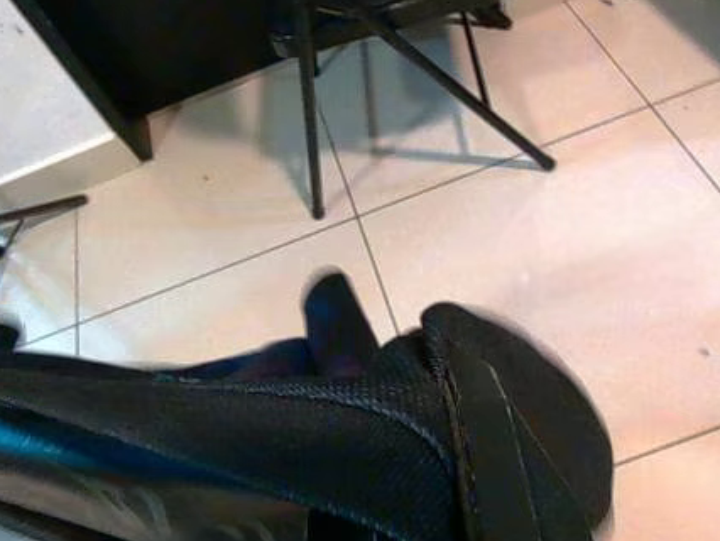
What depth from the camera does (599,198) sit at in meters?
1.062

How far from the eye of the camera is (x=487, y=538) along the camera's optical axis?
0.065 m

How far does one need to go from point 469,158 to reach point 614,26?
38.0 cm

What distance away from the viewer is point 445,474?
74mm

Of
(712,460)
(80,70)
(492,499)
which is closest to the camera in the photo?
(492,499)

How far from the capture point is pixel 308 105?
101.2 cm

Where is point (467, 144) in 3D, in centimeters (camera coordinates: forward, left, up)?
(118.7, -18.7, 22.0)

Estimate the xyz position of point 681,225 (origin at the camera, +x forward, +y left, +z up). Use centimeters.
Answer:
(100.1, -47.7, 6.7)

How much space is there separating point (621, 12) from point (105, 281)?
108.2cm

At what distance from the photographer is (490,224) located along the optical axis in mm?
1095

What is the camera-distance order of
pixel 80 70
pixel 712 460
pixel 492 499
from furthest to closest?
pixel 80 70
pixel 712 460
pixel 492 499

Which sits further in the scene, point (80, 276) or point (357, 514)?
point (80, 276)

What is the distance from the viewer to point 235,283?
3.924 feet

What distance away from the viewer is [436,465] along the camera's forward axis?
7.5cm

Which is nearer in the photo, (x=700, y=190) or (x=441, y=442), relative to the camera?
(x=441, y=442)

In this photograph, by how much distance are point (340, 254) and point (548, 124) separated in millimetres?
419

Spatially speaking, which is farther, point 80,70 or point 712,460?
point 80,70

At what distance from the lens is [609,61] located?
47.06 inches

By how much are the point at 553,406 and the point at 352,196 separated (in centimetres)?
108.4

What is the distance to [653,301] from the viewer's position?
37.82 inches

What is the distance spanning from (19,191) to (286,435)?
149.7cm

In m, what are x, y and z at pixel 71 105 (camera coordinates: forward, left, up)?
(1.288, 0.543, 0.311)
